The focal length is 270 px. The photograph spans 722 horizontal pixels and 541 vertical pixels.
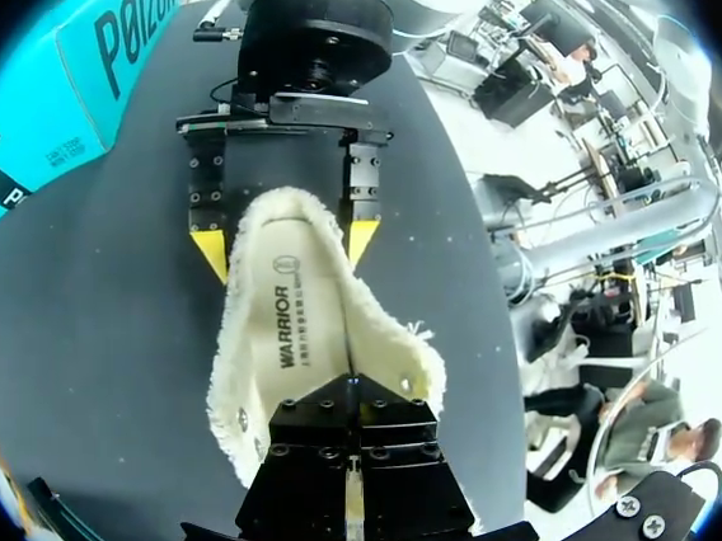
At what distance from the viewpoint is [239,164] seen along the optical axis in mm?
195

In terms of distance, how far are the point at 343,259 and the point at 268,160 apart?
123 mm

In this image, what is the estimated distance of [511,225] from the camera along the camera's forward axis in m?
0.995

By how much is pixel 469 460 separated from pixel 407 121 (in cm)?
38.9

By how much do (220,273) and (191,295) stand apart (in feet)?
0.138

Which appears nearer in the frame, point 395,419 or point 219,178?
point 395,419

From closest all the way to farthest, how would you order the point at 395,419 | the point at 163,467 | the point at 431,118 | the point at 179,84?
the point at 395,419 < the point at 163,467 < the point at 179,84 < the point at 431,118

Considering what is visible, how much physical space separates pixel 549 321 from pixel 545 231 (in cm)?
81.3

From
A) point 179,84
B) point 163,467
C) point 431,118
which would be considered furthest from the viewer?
point 431,118

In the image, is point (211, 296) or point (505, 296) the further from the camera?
point (505, 296)

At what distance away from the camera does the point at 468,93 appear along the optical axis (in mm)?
1651

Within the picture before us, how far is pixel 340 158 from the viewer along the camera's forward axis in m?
0.233

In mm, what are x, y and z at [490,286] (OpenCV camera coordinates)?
(142, 16, 271)

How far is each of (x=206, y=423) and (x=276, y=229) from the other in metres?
0.146

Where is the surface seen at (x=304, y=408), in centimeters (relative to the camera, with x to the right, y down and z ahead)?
(-1.8, 4.5, 7.9)

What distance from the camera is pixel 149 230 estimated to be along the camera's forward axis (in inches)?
6.12

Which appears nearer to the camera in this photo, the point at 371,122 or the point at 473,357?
the point at 371,122

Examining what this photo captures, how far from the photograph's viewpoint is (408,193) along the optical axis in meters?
0.254

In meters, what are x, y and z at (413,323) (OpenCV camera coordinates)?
(0.045, 0.044, 0.222)

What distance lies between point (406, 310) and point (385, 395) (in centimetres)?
13.6

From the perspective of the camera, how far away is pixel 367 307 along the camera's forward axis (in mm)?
127

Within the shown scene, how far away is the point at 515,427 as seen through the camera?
25.0 cm

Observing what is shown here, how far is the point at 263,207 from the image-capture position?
0.151 m
